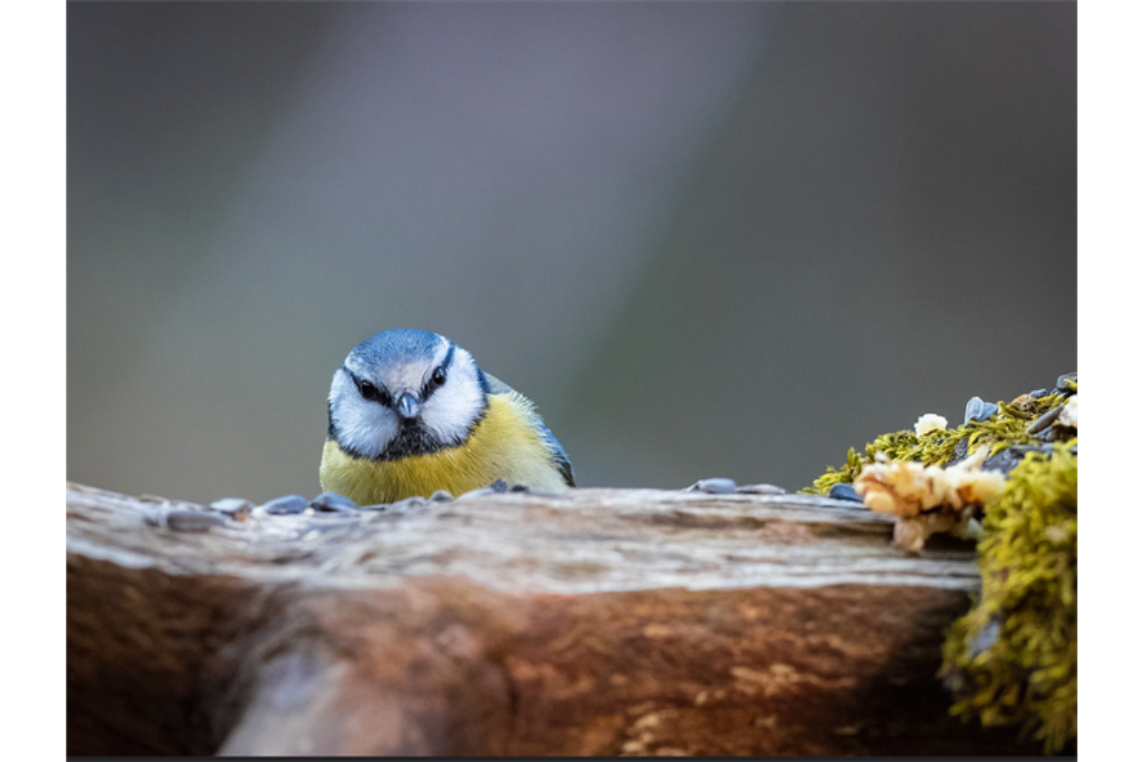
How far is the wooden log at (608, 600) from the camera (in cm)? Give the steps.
Edges: (66, 600), (974, 600)
Actual span ~ 13.2 cm
Span in the image = 974 - 66 = 908 px
Focal length ~ 16550 px
Depth = focal length * actual span / span in the image = 16550 * 13.2 / 908 = 240.6 cm
